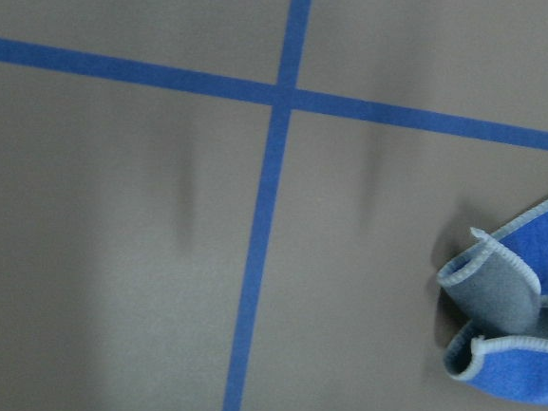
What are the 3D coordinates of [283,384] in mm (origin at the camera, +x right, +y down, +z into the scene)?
(5, 102, 252)

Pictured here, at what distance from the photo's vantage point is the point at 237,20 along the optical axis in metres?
0.205

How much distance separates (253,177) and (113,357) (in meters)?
0.120

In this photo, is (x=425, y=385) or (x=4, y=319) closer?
(x=4, y=319)

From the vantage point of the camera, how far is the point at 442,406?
274mm

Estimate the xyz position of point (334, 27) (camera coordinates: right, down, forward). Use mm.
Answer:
(30, -87, 213)

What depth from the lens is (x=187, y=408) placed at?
0.245m

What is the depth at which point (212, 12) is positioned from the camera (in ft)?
0.665

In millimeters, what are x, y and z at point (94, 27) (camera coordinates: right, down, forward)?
(-81, -81, 196)

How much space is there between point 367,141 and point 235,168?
70mm

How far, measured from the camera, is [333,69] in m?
0.218

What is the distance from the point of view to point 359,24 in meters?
0.215

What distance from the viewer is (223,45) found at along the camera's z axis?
0.678ft

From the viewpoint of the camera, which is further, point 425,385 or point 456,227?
point 425,385

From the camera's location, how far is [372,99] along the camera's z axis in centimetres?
22.4

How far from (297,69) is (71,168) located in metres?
0.119

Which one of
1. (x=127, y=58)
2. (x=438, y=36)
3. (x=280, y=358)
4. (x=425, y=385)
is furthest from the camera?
(x=425, y=385)

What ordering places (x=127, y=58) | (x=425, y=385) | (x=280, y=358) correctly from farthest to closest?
(x=425, y=385) > (x=280, y=358) > (x=127, y=58)

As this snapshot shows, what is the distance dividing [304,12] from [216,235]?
0.118 m

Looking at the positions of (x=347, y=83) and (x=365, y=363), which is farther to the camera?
(x=365, y=363)

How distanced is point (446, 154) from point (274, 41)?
11.0 centimetres

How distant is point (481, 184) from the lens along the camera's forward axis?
0.245 metres

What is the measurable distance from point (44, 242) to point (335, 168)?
0.150 m
